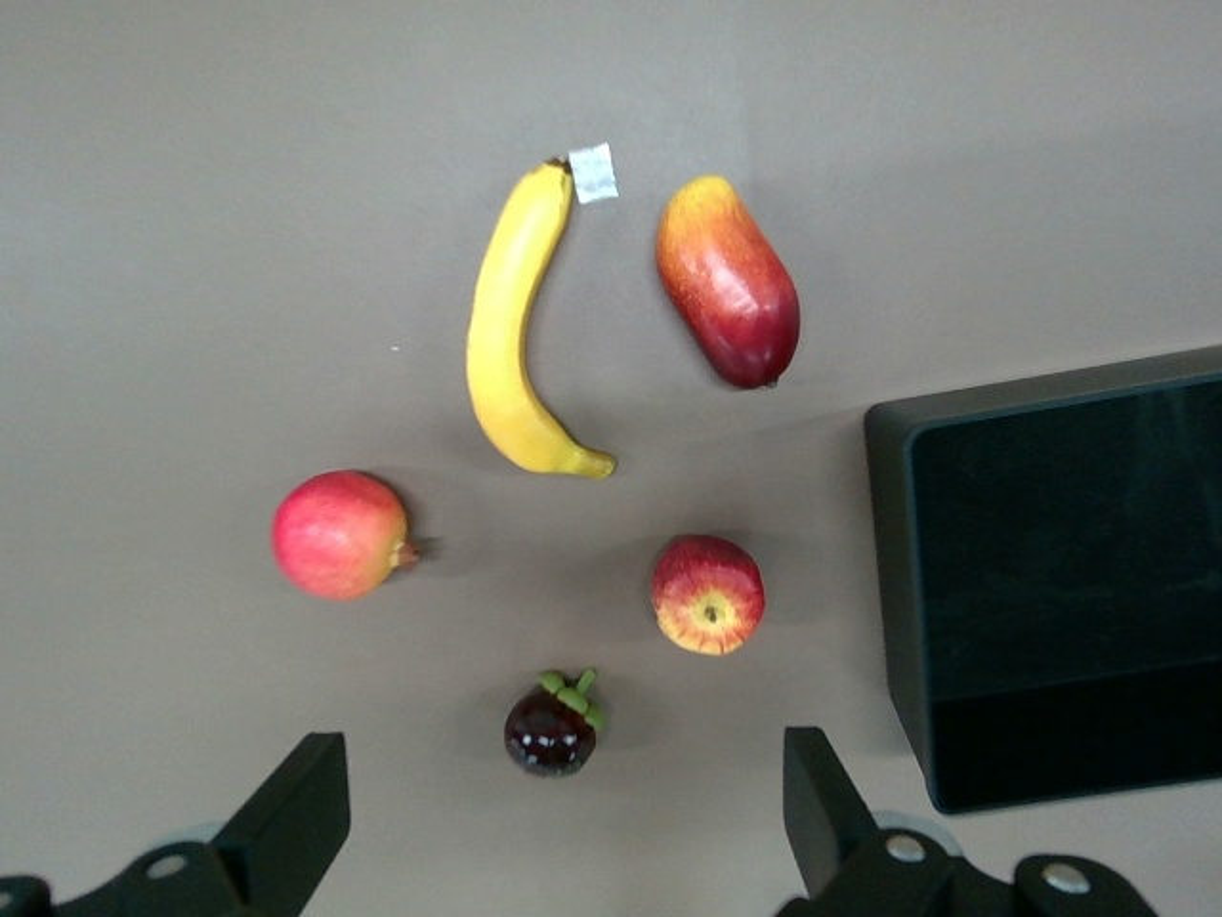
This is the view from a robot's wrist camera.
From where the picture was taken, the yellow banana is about 44 cm away.
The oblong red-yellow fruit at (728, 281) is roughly 6 cm across.
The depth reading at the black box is 48 cm.
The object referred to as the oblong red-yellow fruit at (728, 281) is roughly 11 cm long.
